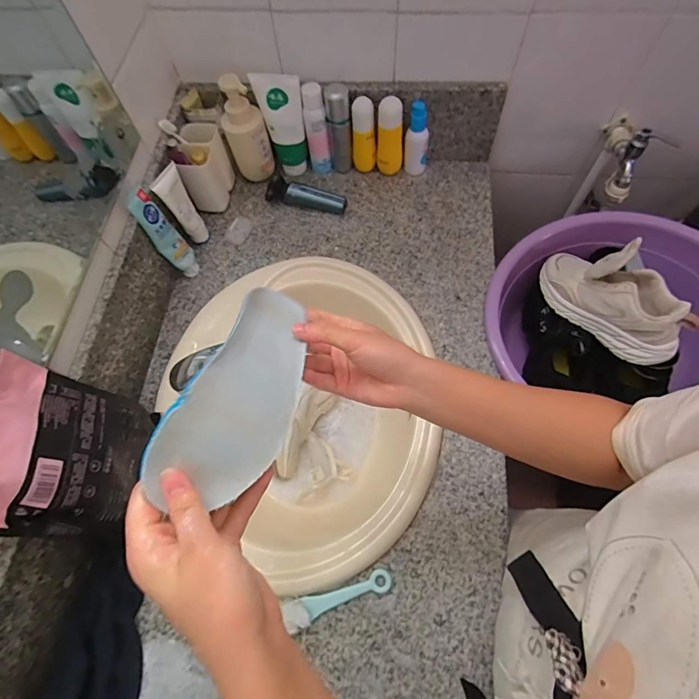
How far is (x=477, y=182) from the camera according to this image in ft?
2.727

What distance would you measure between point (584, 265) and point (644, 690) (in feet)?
2.176

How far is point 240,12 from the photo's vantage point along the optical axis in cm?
67.7

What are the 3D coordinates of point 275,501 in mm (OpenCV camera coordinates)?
(-129, 264, 719)

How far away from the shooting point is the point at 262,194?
85.6 centimetres

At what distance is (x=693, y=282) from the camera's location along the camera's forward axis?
0.729 meters

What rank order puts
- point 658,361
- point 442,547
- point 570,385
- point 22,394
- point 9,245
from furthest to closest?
point 9,245, point 570,385, point 658,361, point 442,547, point 22,394

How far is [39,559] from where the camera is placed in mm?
509

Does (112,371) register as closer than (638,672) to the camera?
No

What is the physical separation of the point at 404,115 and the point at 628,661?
0.806m

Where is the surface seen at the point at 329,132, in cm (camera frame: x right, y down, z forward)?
(-3.8, -41.2, 78.7)

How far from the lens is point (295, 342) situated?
1.206 feet

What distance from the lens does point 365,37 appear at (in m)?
0.690

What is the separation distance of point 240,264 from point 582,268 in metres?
0.623

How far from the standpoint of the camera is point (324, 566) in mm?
574

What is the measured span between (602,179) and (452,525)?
78.7 centimetres

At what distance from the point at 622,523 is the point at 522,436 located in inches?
3.96

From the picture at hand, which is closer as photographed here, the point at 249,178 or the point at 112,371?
the point at 112,371

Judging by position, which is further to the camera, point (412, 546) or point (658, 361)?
point (658, 361)

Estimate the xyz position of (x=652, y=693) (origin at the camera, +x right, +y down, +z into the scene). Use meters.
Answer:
(0.163, 0.185, 0.223)

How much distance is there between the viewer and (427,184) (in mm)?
844

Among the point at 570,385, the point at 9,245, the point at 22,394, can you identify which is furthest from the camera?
the point at 9,245

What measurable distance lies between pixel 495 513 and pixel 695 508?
14.24 inches
